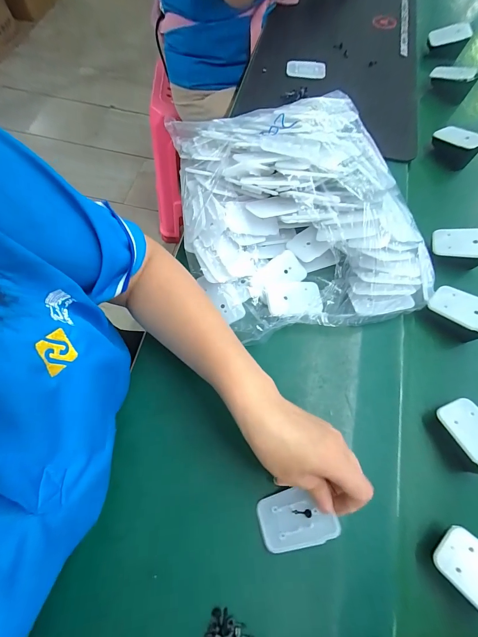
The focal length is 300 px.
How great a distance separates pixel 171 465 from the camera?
308mm

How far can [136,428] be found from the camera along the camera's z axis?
0.31 meters

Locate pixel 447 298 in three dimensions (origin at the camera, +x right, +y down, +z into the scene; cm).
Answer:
(24.9, -2.4, 36.2)

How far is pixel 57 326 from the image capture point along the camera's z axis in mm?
200

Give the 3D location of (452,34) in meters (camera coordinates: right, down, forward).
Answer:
(0.414, -0.550, 0.589)

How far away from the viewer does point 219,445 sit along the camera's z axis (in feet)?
1.04

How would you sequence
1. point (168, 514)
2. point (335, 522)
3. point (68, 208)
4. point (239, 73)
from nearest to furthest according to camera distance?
point (68, 208) < point (335, 522) < point (168, 514) < point (239, 73)

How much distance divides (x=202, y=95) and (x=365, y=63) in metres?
0.36

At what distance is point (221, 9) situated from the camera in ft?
1.90

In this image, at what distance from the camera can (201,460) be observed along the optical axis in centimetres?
31.2

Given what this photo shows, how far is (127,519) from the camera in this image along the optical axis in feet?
0.93

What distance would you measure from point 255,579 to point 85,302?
0.28m

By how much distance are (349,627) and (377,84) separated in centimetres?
78.4

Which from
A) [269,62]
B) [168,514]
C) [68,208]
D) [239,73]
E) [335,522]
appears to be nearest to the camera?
[68,208]

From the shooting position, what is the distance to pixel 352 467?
241 millimetres

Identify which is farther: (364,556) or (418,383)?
(418,383)

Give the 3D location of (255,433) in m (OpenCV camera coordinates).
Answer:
(0.013, 0.091, 0.241)

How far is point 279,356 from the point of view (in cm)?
34.9

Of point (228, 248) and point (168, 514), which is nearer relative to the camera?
point (168, 514)

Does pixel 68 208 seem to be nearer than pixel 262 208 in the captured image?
Yes

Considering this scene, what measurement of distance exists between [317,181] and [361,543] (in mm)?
383

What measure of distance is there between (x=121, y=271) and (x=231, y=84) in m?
0.66

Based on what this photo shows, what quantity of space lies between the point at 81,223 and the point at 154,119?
2.753 ft
